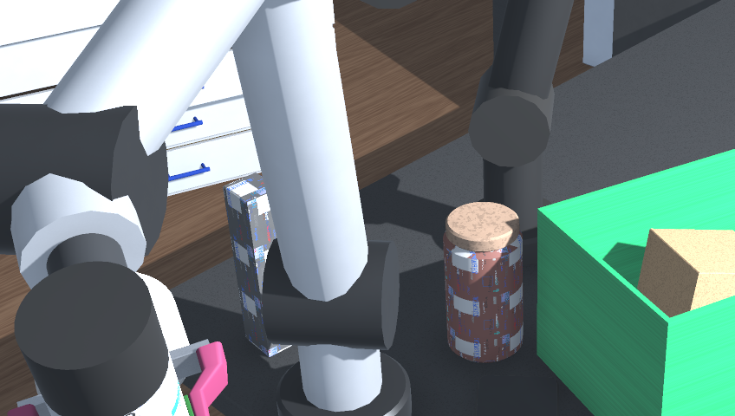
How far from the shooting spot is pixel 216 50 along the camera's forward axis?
75.5 centimetres

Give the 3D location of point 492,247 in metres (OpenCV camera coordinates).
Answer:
(0.116, 0.037, 1.106)

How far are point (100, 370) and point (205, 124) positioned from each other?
2.385m

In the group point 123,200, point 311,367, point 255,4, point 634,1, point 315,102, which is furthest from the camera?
point 634,1

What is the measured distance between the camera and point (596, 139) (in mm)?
1555

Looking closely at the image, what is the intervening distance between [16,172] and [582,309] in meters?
0.553

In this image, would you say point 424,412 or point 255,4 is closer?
point 255,4

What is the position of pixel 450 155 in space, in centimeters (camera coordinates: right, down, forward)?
(10.7, -6.8, 154.7)

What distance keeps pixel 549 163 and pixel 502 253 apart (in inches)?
16.73

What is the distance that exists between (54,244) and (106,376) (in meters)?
0.196

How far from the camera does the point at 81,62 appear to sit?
2.407ft

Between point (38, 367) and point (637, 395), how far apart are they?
0.637 meters

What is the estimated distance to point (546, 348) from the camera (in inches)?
45.69

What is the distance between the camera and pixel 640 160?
150.0 centimetres

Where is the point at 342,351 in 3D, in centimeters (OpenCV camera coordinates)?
(-2.2, 12.6, 104.5)

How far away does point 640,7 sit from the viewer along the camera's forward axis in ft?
7.957

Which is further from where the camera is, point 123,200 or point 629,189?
point 629,189

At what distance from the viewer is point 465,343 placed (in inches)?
45.94

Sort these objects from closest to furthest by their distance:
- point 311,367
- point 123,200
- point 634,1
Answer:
point 123,200 → point 311,367 → point 634,1

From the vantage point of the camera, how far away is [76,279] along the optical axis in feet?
1.749

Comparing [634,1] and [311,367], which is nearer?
[311,367]

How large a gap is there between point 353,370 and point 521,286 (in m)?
0.199

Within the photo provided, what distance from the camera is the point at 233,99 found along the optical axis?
285.4cm
